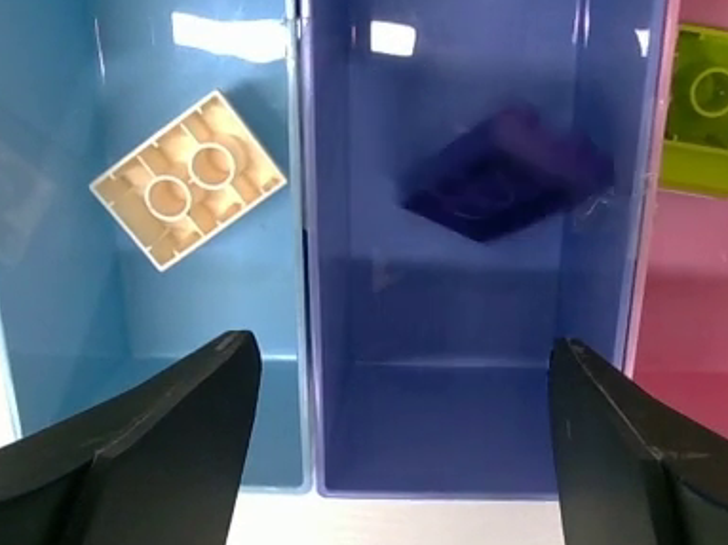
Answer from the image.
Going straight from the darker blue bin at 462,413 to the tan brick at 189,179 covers 10.5 cm.
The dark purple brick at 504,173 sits 22.1 cm from the camera.
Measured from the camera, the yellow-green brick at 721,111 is 20.2 cm away.
